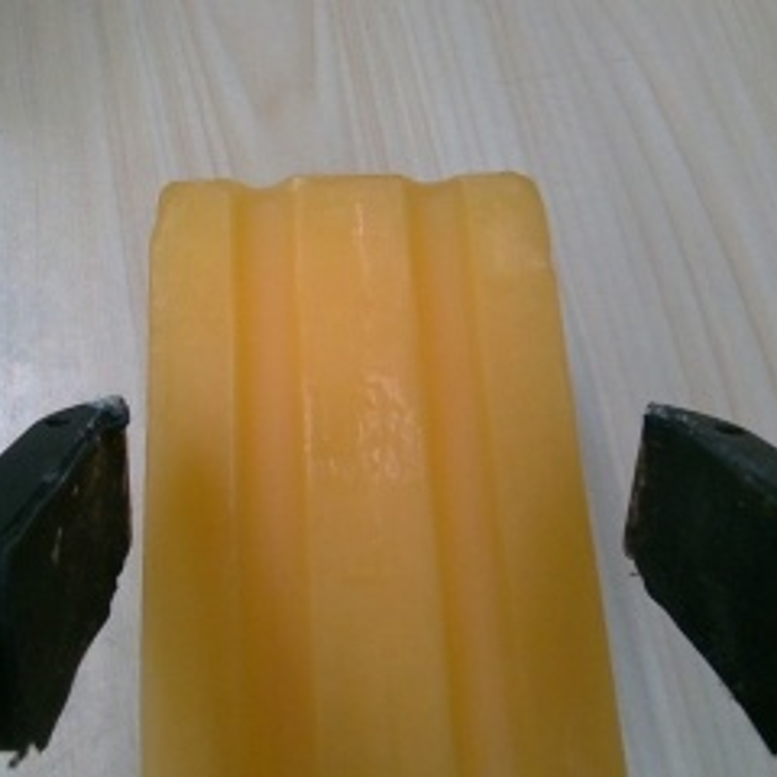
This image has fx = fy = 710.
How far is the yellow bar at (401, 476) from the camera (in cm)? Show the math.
Actual span ≈ 7.0 cm
Edges: (152, 481), (582, 474)
Apparent span = sqrt((582 - 152)^2 + (481 - 474)^2) = 430 px
Depth = focal length * actual span / apparent span = 710 * 7.0 / 430 = 11.6 cm
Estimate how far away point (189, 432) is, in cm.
11.5
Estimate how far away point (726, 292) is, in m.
0.22
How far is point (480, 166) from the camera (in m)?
0.23
